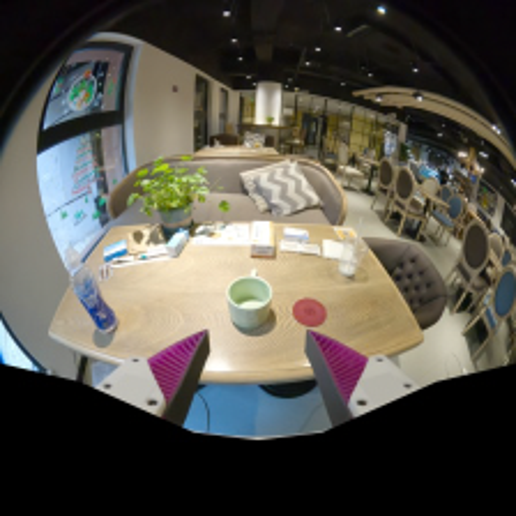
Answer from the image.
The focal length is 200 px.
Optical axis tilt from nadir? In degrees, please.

51 degrees.

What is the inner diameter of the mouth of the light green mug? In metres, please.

0.093 m.

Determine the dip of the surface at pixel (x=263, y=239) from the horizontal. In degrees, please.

1 degree.

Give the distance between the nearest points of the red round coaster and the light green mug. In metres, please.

0.062 m.

